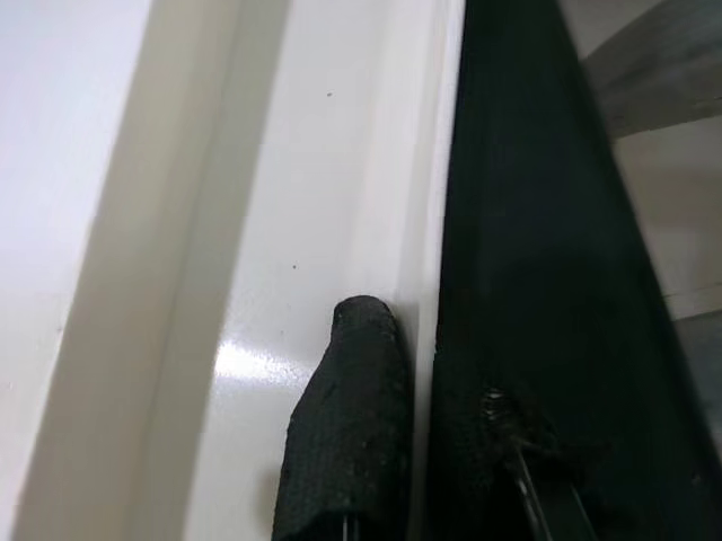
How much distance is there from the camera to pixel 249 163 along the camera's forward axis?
0.404 feet

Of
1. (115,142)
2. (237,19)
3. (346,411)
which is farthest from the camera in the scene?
(237,19)

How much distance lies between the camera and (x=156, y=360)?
0.106m

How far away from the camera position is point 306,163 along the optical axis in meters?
0.122

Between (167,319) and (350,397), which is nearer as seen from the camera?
(350,397)

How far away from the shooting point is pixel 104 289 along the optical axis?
0.092 meters

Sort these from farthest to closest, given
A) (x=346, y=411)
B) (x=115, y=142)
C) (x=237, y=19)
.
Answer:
(x=237, y=19) → (x=115, y=142) → (x=346, y=411)

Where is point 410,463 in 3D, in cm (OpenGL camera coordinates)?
(0.6, -2.6, -6.1)

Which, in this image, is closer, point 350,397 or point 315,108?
point 350,397

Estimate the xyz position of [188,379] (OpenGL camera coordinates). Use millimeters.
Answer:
(-40, -25, -105)

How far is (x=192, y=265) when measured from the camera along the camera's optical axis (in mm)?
113

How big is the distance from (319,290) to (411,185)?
0.112 feet

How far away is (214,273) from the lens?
112 mm

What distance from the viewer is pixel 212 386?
0.104 meters

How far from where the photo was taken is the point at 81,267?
8.7cm

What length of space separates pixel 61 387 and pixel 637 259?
13.3cm

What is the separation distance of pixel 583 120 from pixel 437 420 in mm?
103

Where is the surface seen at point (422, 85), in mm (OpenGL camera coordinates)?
(15, 49, -121)

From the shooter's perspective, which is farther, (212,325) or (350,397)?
(212,325)

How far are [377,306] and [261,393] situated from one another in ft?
0.126

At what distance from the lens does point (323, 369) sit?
0.070 meters

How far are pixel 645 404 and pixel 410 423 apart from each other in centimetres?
7.7
